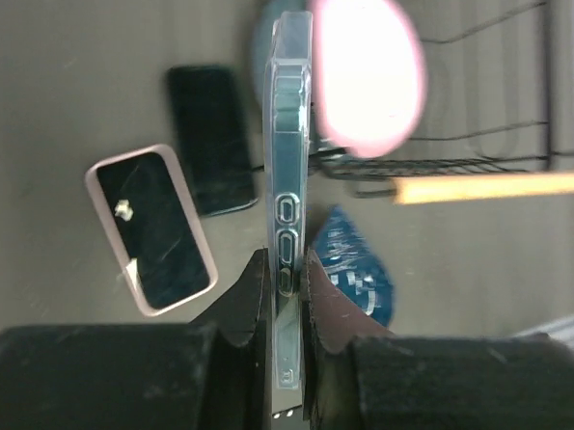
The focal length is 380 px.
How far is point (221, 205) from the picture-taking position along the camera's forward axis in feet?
1.267

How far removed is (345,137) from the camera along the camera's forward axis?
406 millimetres

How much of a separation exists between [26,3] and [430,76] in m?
0.480

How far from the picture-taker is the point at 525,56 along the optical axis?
2.093ft

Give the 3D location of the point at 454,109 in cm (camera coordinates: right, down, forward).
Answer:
(25.0, -15.8, 55.8)

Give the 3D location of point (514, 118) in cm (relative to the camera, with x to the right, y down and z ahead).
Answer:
(38.2, -16.3, 62.5)

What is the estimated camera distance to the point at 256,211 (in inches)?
16.24

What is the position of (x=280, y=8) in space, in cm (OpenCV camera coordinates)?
(-0.7, -22.2, 39.8)

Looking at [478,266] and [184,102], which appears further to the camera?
[478,266]

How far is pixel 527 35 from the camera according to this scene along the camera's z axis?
2.097 feet

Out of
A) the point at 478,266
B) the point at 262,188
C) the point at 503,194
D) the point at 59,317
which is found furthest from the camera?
the point at 478,266

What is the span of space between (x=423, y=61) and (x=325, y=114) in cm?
23.6

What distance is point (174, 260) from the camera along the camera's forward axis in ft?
1.191

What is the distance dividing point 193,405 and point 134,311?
356 mm

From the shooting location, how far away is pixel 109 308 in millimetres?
347

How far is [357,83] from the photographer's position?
0.408 meters

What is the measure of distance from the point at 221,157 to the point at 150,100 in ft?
0.284

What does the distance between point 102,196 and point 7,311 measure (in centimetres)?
12.2

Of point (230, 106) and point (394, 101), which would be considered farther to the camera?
point (394, 101)

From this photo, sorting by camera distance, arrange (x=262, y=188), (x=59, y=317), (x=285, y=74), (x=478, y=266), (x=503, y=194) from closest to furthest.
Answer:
(x=285, y=74) < (x=503, y=194) < (x=59, y=317) < (x=262, y=188) < (x=478, y=266)

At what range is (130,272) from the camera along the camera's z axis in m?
0.349

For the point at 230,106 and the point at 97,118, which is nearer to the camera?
the point at 97,118

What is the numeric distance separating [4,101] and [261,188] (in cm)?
24.3
